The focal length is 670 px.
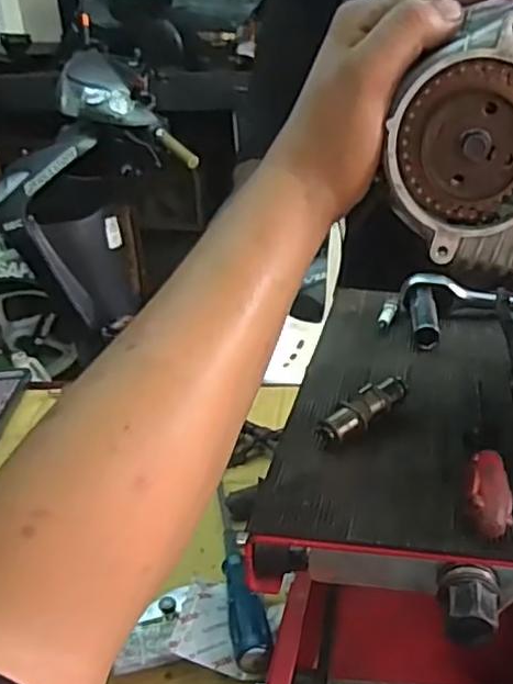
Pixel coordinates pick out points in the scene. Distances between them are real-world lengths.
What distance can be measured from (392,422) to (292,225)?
14.5 centimetres

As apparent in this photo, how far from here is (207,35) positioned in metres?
2.112

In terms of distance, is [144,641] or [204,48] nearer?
[144,641]

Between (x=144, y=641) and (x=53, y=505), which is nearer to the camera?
(x=53, y=505)

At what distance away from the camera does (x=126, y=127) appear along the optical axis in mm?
1881

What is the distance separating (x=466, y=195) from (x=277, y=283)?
108mm

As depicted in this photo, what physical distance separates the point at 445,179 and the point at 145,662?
0.355 meters

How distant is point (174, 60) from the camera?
83.42 inches

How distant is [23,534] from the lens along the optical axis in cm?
25.8

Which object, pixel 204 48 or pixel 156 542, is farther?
pixel 204 48

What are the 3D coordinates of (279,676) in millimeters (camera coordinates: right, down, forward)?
(14, 208, 397)

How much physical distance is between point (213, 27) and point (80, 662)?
2.137m

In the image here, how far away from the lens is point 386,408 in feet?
1.352

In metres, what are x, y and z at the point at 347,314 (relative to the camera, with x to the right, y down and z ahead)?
(0.081, -0.023, 0.579)

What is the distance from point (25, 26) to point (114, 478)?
2.448 metres

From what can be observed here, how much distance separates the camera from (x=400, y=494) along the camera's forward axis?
352 millimetres

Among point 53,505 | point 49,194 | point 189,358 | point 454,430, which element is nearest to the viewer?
point 53,505

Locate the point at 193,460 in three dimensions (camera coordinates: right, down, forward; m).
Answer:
(-0.026, 0.052, 0.294)

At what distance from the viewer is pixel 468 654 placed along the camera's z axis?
1.346 ft

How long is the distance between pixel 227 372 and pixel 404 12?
0.588ft

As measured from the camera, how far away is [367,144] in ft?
1.065

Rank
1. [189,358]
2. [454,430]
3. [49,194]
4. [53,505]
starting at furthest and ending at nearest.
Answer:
[49,194], [454,430], [189,358], [53,505]

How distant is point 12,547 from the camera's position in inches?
10.08
